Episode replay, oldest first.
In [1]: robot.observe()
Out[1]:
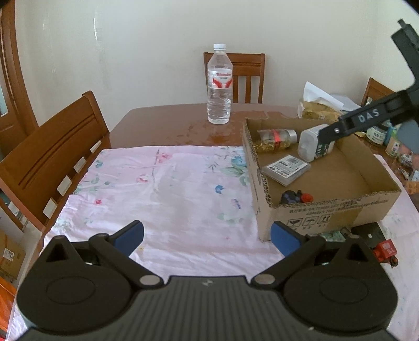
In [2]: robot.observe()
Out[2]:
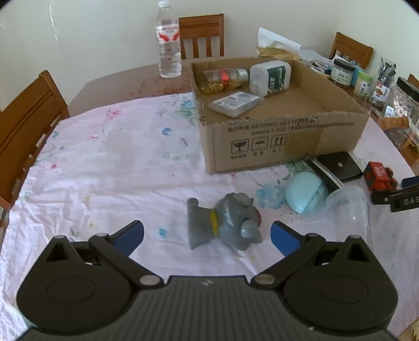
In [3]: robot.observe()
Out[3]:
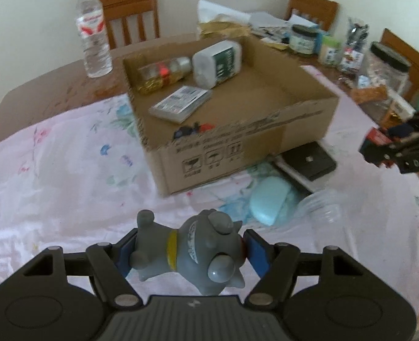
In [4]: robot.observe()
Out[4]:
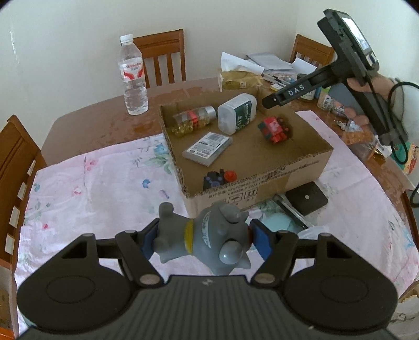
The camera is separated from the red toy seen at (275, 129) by 34.6 cm.
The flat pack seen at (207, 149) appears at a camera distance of 34.1 cm.
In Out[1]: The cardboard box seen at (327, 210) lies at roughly 20.8 cm from the camera.
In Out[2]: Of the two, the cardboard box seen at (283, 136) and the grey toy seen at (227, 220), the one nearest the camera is the grey toy.
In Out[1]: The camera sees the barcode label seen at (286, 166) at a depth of 32.6 cm.
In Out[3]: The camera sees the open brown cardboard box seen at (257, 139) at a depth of 24.1 cm.
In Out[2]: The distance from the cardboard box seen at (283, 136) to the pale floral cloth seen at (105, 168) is 24.6 cm.
